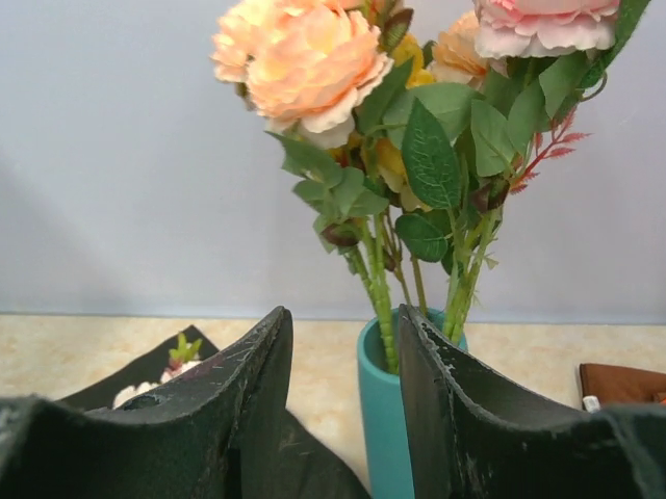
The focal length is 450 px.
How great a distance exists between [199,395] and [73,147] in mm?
638

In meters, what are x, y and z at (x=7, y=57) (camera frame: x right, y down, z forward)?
(-0.391, -0.231, 0.559)

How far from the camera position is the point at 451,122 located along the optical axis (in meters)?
0.212

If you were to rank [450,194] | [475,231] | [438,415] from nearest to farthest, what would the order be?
[438,415]
[450,194]
[475,231]

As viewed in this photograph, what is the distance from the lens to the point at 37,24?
0.527 meters

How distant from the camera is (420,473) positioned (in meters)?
0.095

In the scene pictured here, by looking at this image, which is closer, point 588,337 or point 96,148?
point 588,337

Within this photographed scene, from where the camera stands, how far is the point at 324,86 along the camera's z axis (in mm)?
205

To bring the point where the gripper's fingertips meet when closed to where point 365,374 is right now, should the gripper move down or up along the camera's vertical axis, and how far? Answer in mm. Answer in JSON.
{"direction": "down", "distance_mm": 57}

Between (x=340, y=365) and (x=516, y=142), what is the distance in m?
0.420

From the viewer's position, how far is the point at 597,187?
0.471 meters

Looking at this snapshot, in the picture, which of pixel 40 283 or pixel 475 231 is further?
pixel 40 283

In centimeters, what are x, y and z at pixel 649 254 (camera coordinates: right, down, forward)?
(36.5, 0.5, 49.4)

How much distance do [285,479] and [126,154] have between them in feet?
1.444

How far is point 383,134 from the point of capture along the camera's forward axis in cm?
23.2

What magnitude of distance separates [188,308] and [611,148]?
0.609 m

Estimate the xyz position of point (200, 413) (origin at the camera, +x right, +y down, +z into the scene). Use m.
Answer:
(-0.019, 0.024, 0.066)

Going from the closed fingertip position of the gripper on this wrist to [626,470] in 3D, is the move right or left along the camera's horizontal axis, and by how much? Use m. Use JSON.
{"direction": "right", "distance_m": 0.016}

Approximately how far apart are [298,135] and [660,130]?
15.78 inches

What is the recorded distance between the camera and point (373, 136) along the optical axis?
230 mm

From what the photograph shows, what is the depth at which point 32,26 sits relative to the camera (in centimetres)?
53.0

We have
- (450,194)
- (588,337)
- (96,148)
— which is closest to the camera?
(450,194)

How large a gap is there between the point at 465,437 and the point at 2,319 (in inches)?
37.00

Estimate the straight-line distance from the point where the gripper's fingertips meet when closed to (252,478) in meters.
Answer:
0.069

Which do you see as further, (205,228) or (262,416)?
(205,228)

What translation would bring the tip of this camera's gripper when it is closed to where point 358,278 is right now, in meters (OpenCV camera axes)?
(0.031, 0.018, 0.462)

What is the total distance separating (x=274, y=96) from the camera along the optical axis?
21.2 cm
